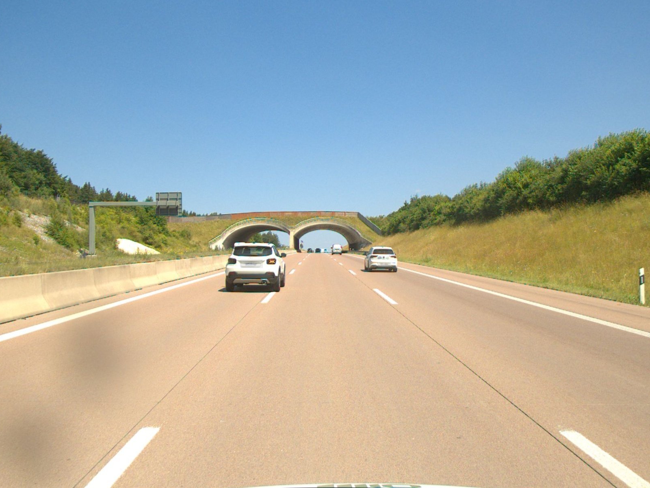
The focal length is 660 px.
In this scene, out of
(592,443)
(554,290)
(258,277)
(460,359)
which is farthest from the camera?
(554,290)

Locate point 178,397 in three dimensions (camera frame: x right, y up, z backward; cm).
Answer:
(-147, -148, -665)

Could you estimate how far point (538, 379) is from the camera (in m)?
7.62

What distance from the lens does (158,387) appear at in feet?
23.4

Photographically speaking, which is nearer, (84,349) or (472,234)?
(84,349)

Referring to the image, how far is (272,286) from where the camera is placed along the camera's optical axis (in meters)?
19.4

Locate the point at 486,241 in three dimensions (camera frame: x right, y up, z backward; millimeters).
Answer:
(13407, 209, -54363)

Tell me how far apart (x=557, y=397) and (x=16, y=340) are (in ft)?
26.6

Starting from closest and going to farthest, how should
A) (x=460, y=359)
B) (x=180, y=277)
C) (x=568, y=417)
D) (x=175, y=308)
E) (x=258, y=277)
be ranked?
(x=568, y=417), (x=460, y=359), (x=175, y=308), (x=258, y=277), (x=180, y=277)

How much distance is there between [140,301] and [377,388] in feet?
39.0

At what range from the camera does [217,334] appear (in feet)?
37.0

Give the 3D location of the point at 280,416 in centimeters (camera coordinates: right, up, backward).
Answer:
(-41, -148, -594)

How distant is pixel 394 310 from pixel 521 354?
6.28 m

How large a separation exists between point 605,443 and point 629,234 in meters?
30.1

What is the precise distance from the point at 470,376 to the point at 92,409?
4.21m

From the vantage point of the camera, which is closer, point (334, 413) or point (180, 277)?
point (334, 413)

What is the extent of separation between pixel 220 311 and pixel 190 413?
9052 mm

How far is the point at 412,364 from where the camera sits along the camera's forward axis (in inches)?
336

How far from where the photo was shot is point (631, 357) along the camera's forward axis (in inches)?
358

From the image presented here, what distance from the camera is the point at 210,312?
1495 centimetres

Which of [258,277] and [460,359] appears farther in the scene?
[258,277]

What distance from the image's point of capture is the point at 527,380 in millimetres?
7594

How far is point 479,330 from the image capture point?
1204 cm
